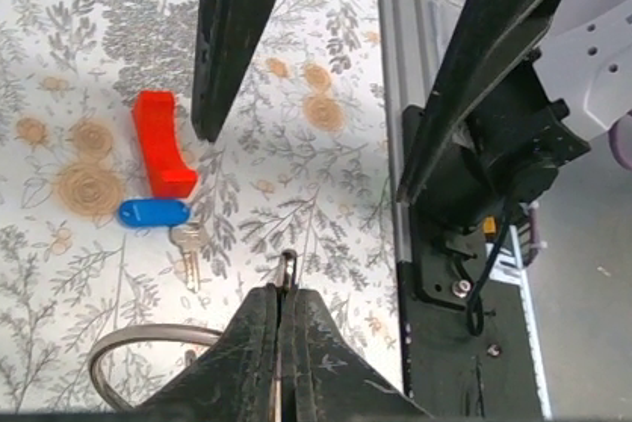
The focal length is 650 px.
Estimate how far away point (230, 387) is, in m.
0.086
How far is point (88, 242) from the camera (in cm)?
40.7
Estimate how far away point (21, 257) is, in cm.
38.4
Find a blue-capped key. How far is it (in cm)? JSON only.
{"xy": [153, 212], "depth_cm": 43.2}
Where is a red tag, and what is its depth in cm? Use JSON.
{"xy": [162, 144], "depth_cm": 45.4}
